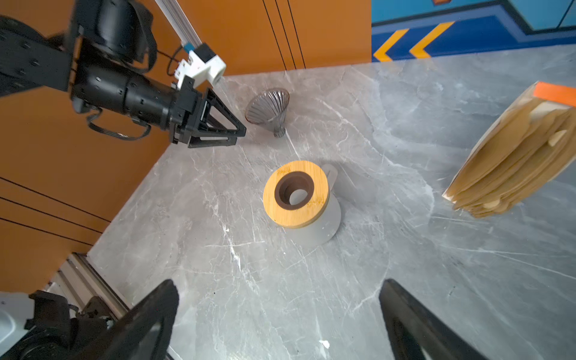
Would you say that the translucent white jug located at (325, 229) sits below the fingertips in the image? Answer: No.
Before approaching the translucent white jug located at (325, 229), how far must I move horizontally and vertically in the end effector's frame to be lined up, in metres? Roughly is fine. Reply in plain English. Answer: The in-plane displacement from the gripper axis to the translucent white jug located at (325, 229) amounts to 0.07m to the right and 0.12m down.
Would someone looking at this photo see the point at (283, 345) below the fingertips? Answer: Yes.
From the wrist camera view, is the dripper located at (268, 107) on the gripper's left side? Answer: Yes
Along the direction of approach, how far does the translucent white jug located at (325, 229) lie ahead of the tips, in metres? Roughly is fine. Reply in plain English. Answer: Along where the gripper points, the separation between its tips and the translucent white jug located at (325, 229) is 0.17m.
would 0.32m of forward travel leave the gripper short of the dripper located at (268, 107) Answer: Yes
